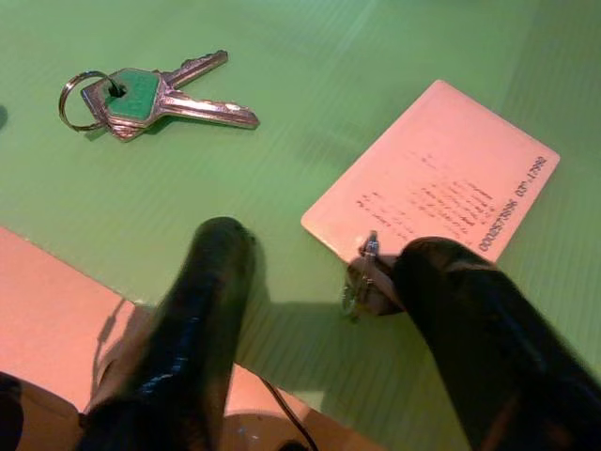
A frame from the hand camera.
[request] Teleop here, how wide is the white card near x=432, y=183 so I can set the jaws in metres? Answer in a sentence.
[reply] Side to side, the width of the white card near x=432, y=183 is about 0.053 m.
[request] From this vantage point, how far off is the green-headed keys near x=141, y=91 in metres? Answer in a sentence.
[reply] The green-headed keys near x=141, y=91 is at a depth of 0.130 m.
